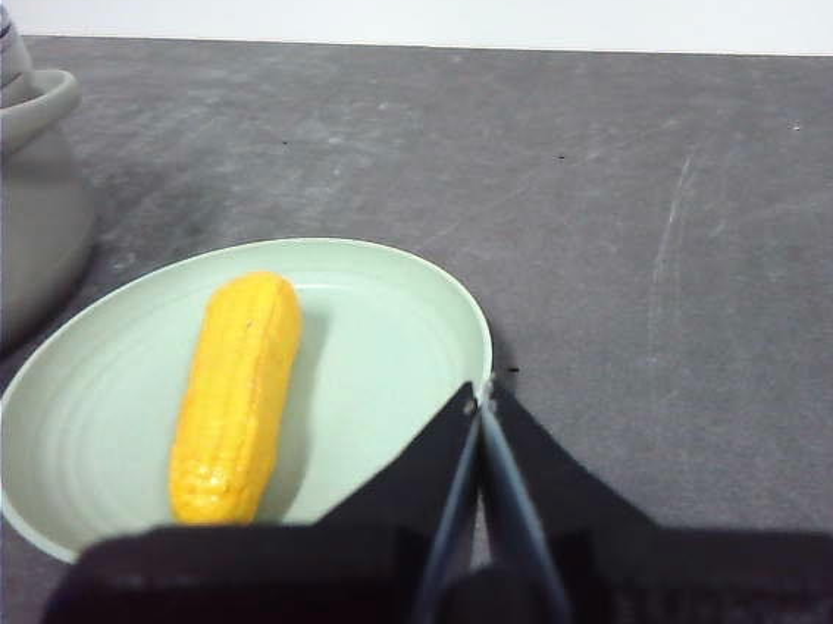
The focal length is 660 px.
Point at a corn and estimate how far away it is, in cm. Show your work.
Position in the image: (224, 455)
Edges: (188, 389), (283, 408)
Size in pixels = √((283 - 188)² + (408 - 389)²) = 97 px
True size ≈ 3.6 cm
Distance from the camera = focal length × true size / size in pixels = 660 × 3.6 / 97 = 24.5 cm
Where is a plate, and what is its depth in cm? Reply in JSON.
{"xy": [397, 334], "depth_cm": 32.6}
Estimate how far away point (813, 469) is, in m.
0.26
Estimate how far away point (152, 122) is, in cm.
58.3
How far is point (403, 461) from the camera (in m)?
0.10
